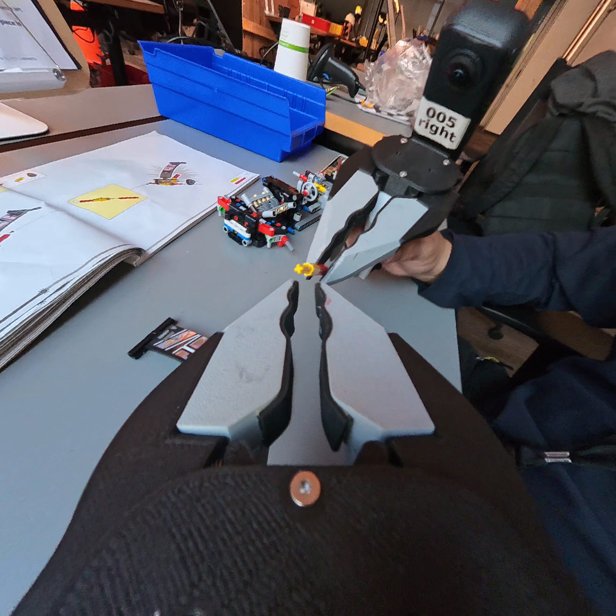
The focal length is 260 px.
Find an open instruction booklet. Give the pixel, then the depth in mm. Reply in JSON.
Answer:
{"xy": [100, 206], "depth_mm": 283}

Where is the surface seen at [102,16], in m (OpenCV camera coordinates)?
(-1.131, -1.606, 1.422)

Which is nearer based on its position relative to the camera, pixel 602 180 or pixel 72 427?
pixel 72 427

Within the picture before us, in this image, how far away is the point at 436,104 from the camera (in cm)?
18.4

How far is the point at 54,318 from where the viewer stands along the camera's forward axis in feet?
0.611

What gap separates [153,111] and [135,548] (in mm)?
700

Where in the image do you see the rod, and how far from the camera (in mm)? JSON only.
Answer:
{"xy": [308, 269], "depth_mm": 163}

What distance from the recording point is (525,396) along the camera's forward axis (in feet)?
0.872

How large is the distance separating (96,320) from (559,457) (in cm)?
37.6

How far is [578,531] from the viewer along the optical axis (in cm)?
17.2

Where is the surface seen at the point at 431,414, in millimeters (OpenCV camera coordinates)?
(32, 28, 68)

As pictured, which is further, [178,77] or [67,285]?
[178,77]

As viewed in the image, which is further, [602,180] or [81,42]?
[81,42]

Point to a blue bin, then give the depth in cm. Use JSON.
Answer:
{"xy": [233, 96], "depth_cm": 43.7}

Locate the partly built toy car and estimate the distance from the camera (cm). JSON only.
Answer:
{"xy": [266, 213], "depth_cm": 30.0}

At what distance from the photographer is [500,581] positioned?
4.0 centimetres

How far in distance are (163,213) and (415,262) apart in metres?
0.291

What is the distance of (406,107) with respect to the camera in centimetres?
73.3

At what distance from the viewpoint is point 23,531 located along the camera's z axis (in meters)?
0.123

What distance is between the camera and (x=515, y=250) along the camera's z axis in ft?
1.058

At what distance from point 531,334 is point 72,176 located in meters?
0.646
